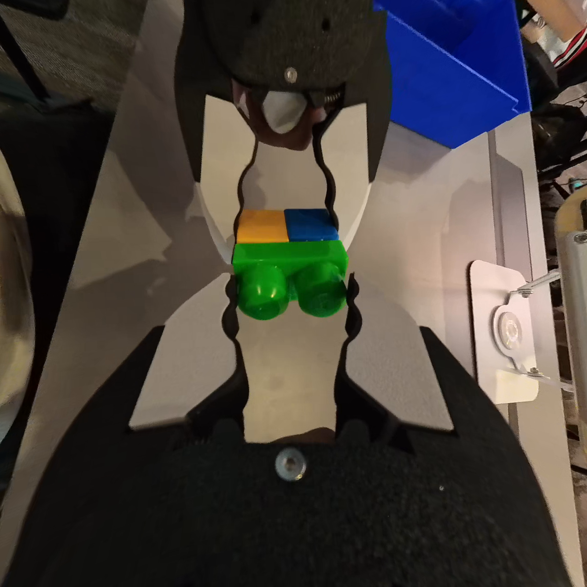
I want to know how far the surface at 46,440 is from the camera. No need to be exact. Answer: 17 centimetres
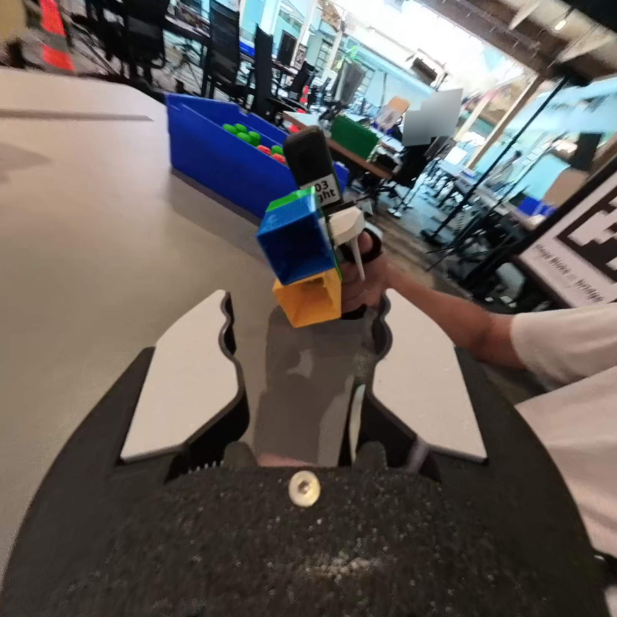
I want to know how far the surface at 528,557 is from the camera. No need to be exact. Answer: 4 centimetres
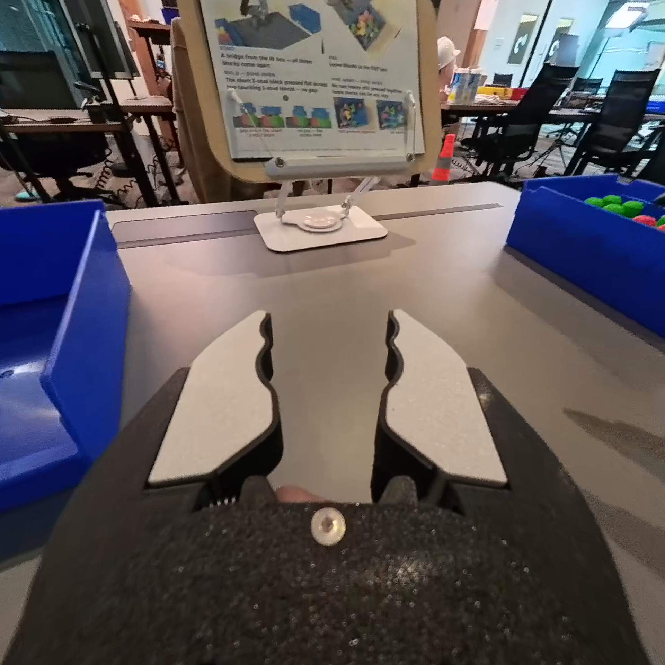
I want to know how far the surface at 485,461 is from the camera. No need to be exact. Answer: 6 centimetres
